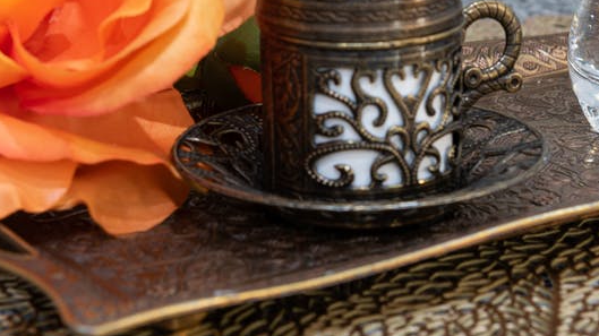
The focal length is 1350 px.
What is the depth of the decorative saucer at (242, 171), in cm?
50.5
